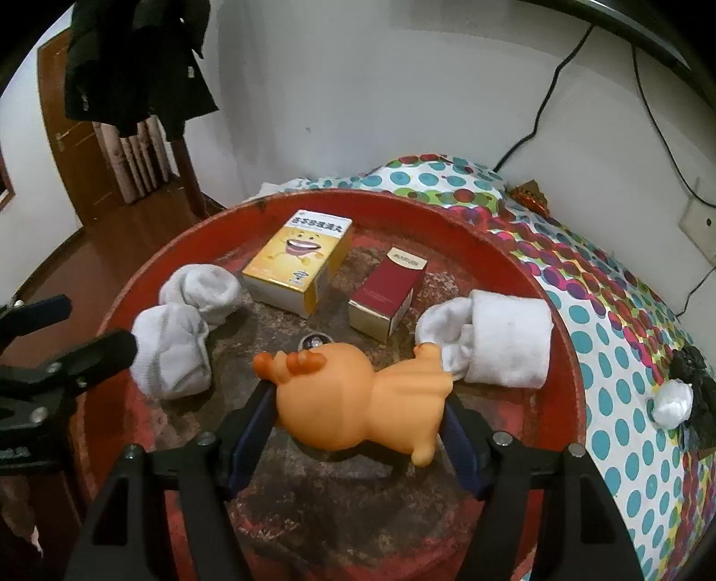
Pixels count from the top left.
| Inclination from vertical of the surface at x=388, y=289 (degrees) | 89 |
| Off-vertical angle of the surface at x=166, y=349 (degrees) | 51 |
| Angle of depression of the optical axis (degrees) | 48 |
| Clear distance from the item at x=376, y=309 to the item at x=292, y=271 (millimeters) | 26 |
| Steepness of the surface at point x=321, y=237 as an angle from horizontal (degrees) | 1 |
